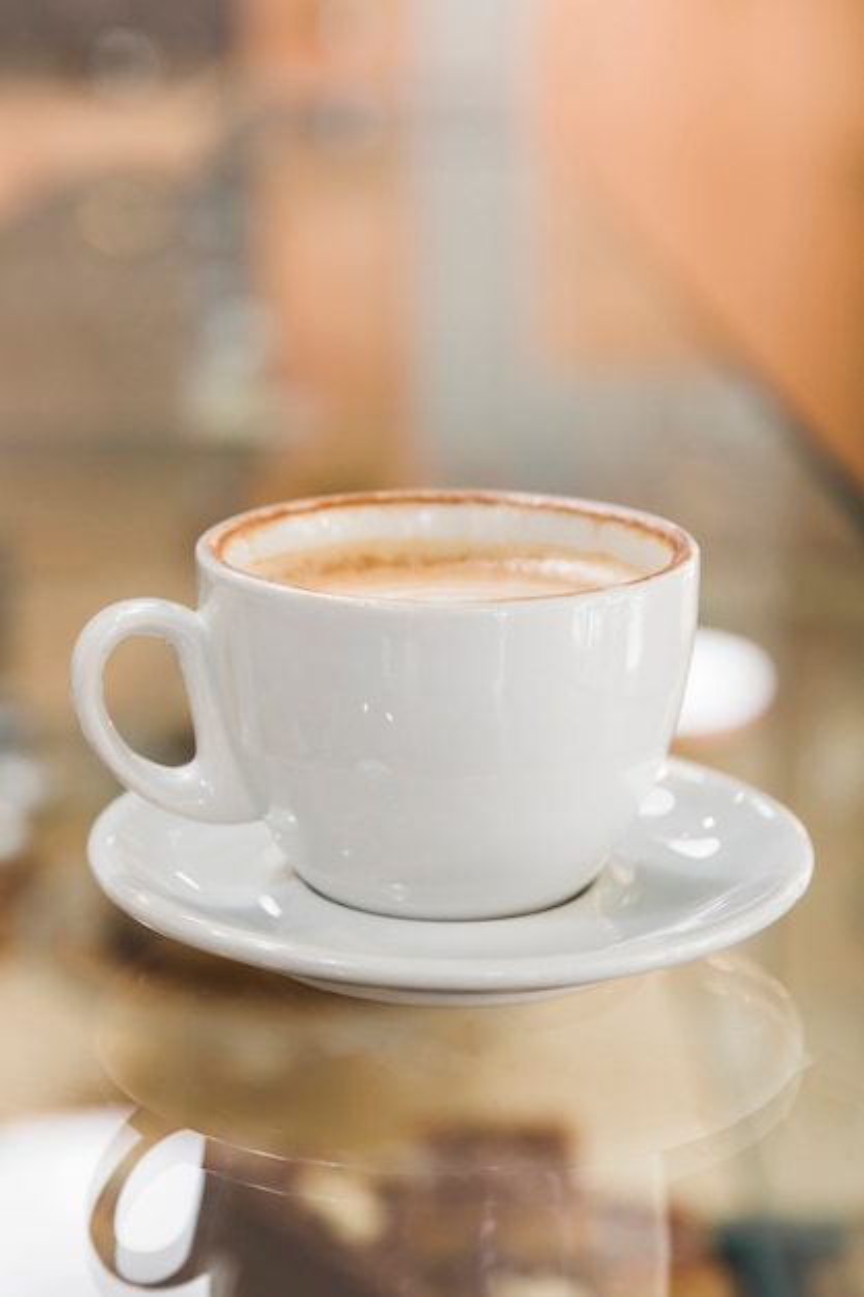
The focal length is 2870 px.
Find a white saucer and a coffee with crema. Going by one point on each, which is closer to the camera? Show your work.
White saucer: pixel (581, 941), depth ≈ 54.8 cm
Coffee with crema: pixel (444, 568), depth ≈ 62.7 cm
Compare the depths: 54.8 < 62.7
Closer to the camera: white saucer
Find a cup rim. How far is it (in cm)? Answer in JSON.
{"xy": [442, 496], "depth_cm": 62.9}
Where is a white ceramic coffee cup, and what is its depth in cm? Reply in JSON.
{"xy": [421, 703], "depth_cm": 53.8}
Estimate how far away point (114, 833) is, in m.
0.588
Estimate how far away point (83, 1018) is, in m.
0.530
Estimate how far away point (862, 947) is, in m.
0.555
